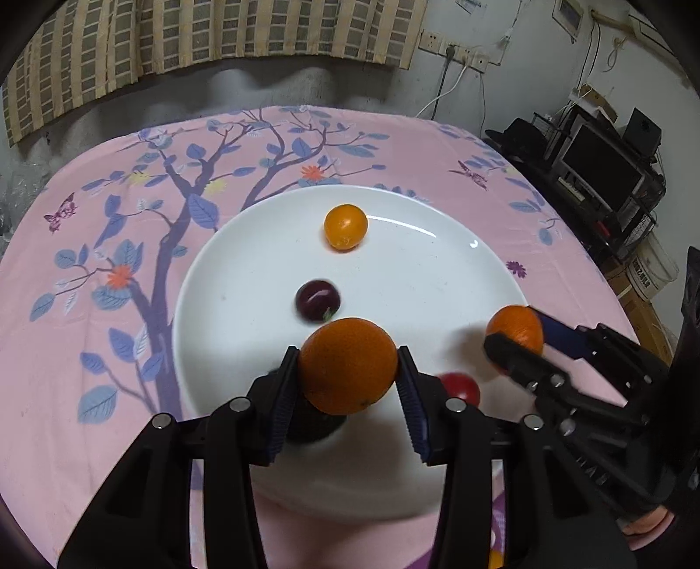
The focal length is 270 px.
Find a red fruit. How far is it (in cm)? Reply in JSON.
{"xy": [461, 388], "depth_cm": 13.9}
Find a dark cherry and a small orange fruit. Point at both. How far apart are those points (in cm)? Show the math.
Dark cherry: at (318, 301), depth ≈ 16.5 cm
Small orange fruit: at (345, 226), depth ≈ 20.5 cm
Difference across the image ≈ 5.8 cm
Depth difference = 20.5 − 16.5 = 4.0 cm
Total distance = √(difference across the image² + depth difference²) = √(5.8² + 4.0²) = 7.0 cm
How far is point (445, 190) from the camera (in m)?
0.33
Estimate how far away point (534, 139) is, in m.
0.77
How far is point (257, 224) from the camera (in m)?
0.20
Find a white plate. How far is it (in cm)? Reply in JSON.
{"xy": [437, 280], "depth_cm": 22.4}
